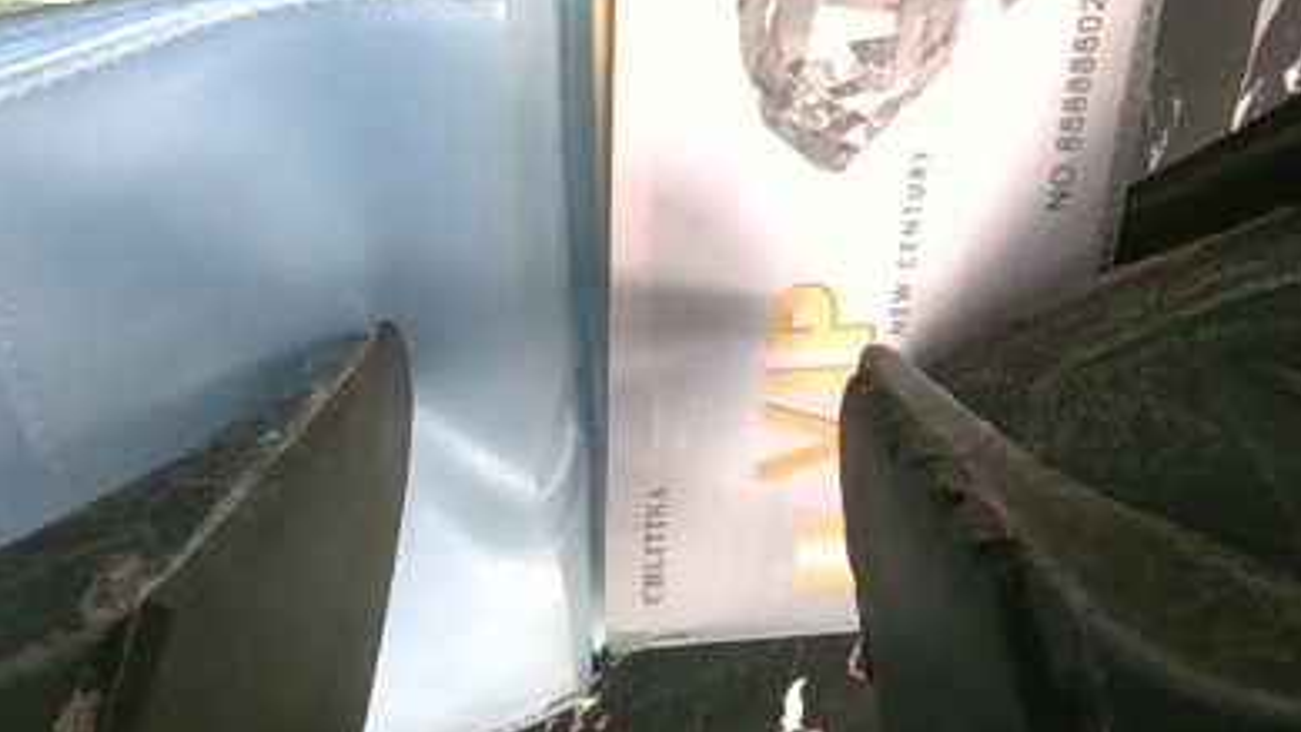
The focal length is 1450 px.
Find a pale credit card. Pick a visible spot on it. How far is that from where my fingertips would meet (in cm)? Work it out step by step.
Where the fingertips would meet: pixel (609, 367), depth ≈ 14.9 cm
Pale credit card: pixel (871, 88), depth ≈ 14.6 cm
Ahead = object depth - fingertip depth = 14.6 - 14.9 = -0.3 cm
Right of the fingertips ≈ 2.6 cm
Down from the fingertips ≈ -2.8 cm
Distance = √(ahead² + right² + down²) = √((-0.3)² + 2.6² + (-2.8)²) = 3.8 cm
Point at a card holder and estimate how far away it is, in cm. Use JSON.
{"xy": [102, 195], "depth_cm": 12.9}
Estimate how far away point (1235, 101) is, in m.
0.223
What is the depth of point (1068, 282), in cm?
15.7
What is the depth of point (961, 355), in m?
0.159
